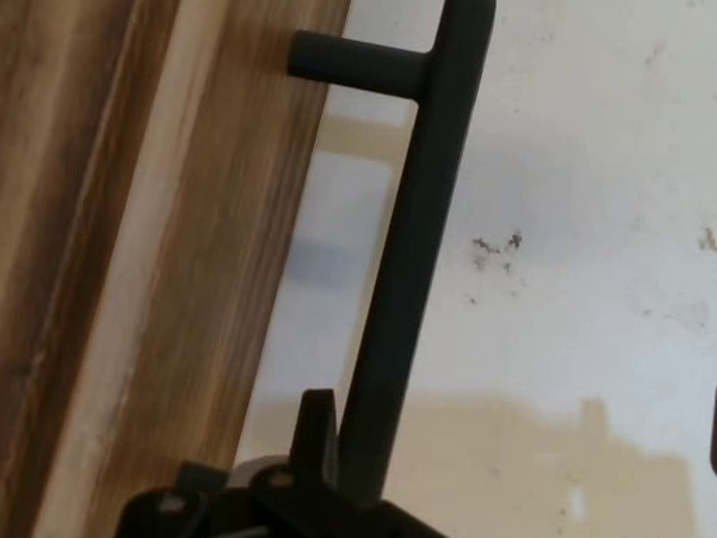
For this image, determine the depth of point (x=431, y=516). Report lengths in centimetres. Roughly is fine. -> 29
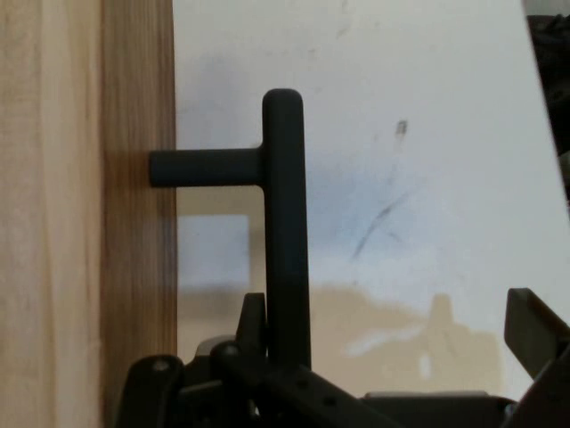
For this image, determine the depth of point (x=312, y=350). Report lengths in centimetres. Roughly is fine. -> 25
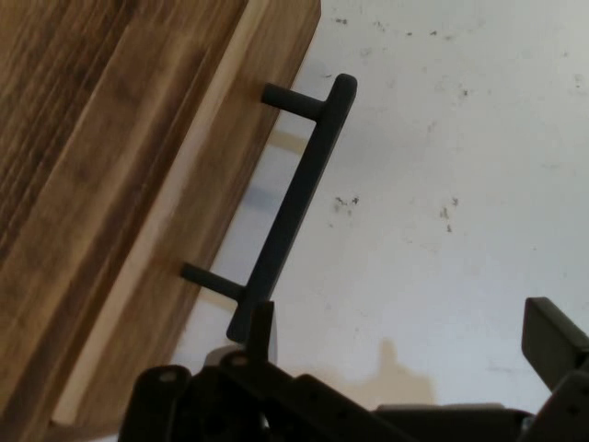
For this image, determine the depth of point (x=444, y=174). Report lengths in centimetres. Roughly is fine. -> 40
